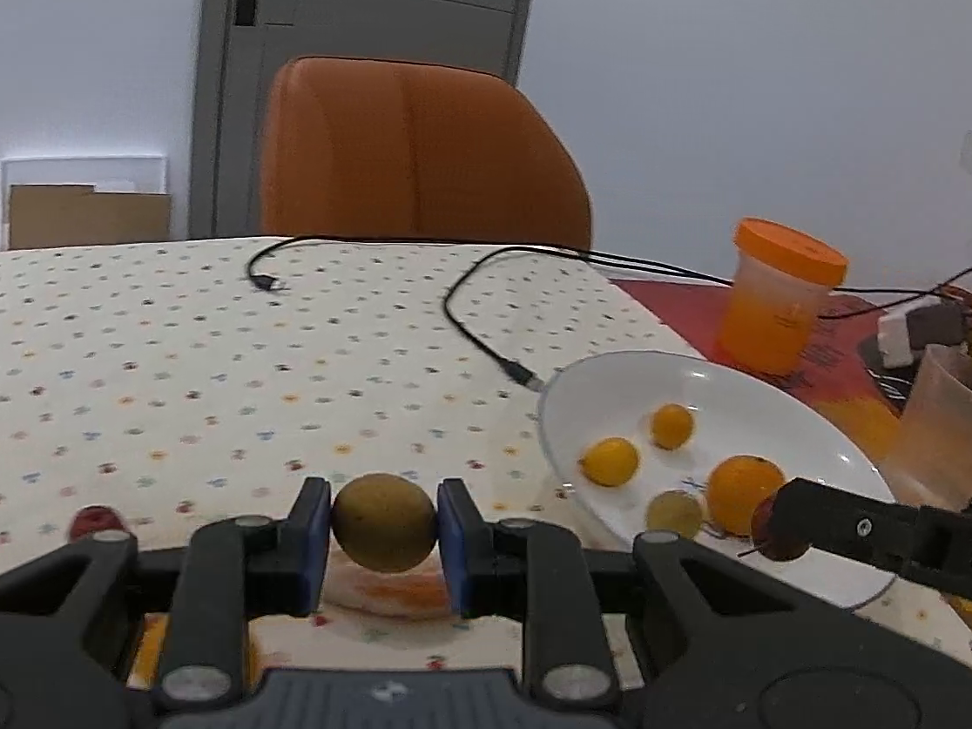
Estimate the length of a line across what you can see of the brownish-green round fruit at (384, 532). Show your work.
Real size ≈ 2.1 cm
Endpoints: (384, 473), (384, 573)
Size in pixels = 573 - 473 = 100 px
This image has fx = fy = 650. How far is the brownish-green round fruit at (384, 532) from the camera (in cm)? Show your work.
Distance from the camera = focal length × real size / size in pixels = 650 × 2.1 / 100 = 13.7 cm
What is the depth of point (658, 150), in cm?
119.8
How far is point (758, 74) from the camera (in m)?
0.911
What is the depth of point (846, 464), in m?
0.295
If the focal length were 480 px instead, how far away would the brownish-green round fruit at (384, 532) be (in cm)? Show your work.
Distance from the camera = focal length × real size / size in pixels = 480 × 2.1 / 100 = 10.1 cm
